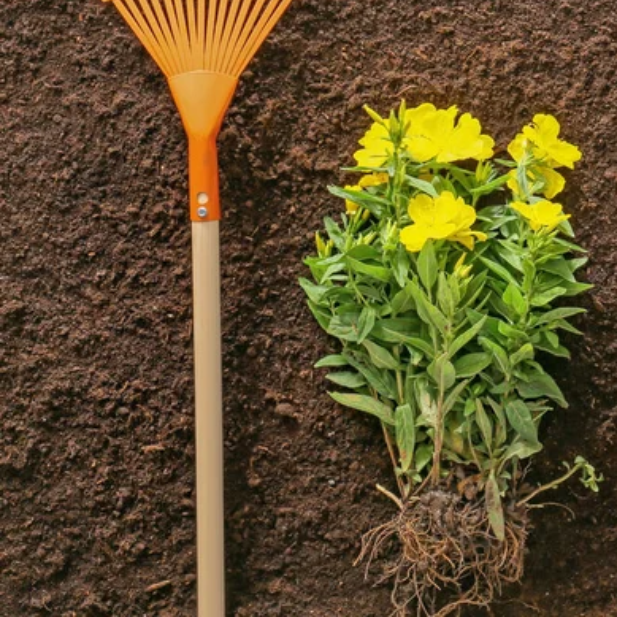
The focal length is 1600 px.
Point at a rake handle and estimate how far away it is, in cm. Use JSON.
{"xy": [208, 421], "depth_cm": 90.3}
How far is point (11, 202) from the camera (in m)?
0.94
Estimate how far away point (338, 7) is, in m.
0.95
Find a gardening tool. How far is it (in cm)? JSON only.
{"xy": [206, 51], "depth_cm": 91.3}
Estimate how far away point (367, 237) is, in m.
0.90
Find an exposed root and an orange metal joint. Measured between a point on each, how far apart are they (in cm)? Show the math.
Exposed root: pixel (444, 554), depth ≈ 90.3 cm
Orange metal joint: pixel (202, 134), depth ≈ 90.8 cm
Gap across the image ≈ 27.5 cm
Depth gap = 90.8 - 90.3 = 0.5 cm
Straight-line distance = √(gap across the image² + depth gap²) = √(27.5² + 0.5²) = 27.5 cm
